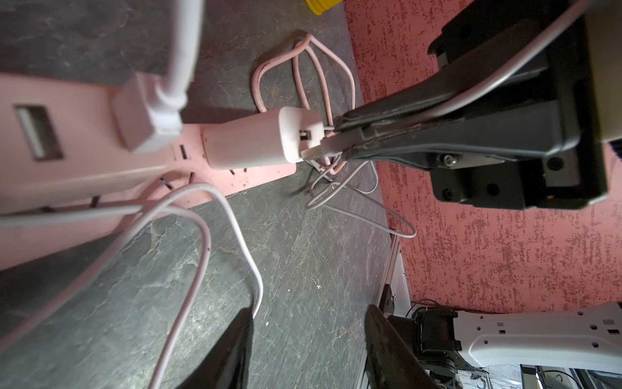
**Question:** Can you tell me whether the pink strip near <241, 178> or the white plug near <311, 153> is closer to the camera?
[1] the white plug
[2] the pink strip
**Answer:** [1] the white plug

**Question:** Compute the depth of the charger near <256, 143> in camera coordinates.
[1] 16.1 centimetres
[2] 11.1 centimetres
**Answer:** [2] 11.1 centimetres

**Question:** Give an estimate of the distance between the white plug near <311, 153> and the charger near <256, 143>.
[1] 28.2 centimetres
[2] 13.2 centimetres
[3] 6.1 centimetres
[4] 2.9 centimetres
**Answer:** [4] 2.9 centimetres

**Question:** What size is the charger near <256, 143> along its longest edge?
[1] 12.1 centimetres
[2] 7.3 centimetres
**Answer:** [2] 7.3 centimetres

